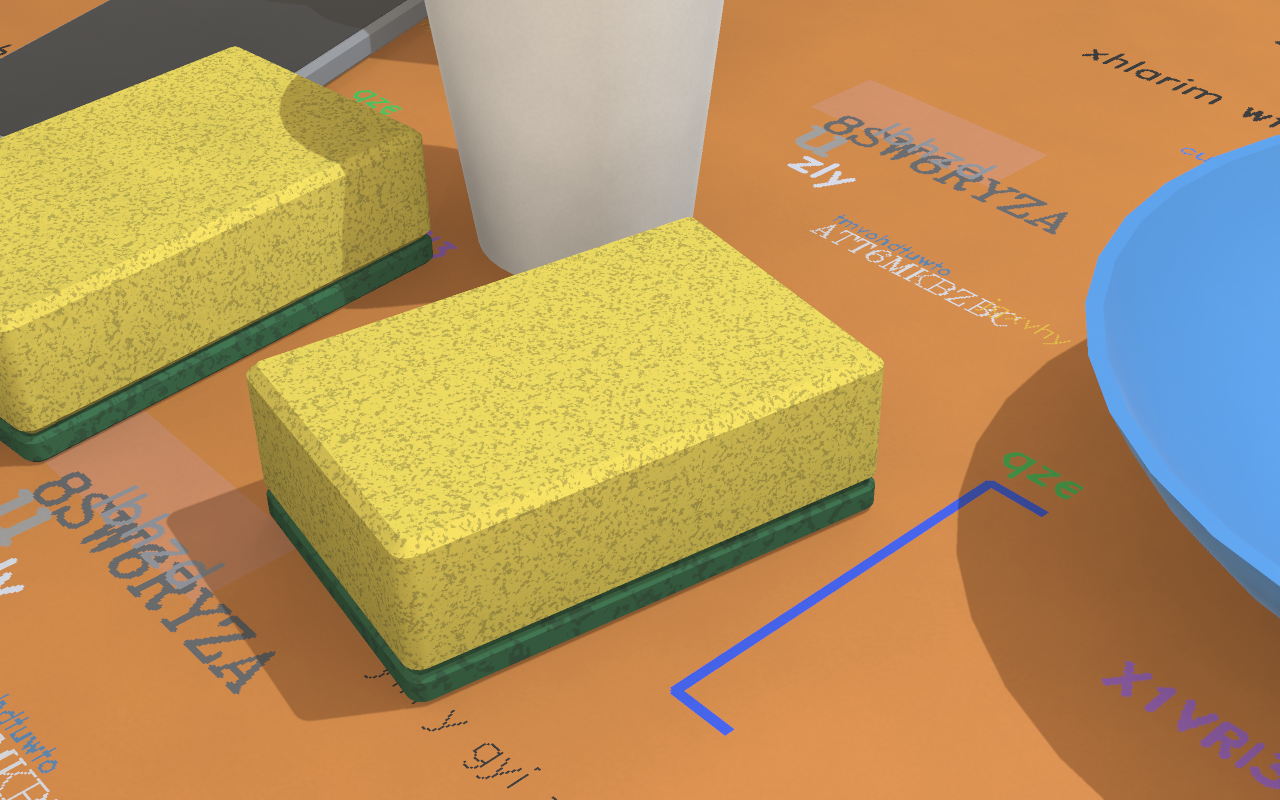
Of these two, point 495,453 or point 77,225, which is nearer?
point 495,453

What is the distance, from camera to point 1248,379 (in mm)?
340

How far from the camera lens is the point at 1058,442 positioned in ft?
1.139

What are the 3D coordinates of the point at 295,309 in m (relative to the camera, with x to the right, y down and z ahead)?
(-0.071, -0.019, 0.379)

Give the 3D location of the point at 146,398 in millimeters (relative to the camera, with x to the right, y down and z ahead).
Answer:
(-96, 0, 359)

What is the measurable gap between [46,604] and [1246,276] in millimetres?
228

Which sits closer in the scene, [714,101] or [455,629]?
[455,629]

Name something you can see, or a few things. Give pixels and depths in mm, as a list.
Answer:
- sponge (562, 448): 293 mm

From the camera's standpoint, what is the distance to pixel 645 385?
1.008 ft

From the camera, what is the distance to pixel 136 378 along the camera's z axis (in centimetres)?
35.5

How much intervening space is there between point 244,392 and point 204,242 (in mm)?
31

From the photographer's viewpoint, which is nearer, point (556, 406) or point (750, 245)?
point (556, 406)

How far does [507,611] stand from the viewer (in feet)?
0.959

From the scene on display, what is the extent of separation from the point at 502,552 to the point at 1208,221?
154 mm

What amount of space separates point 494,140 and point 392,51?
0.129 metres

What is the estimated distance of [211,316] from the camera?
0.363m

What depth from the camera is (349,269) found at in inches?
15.18

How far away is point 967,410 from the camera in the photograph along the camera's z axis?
35.6cm
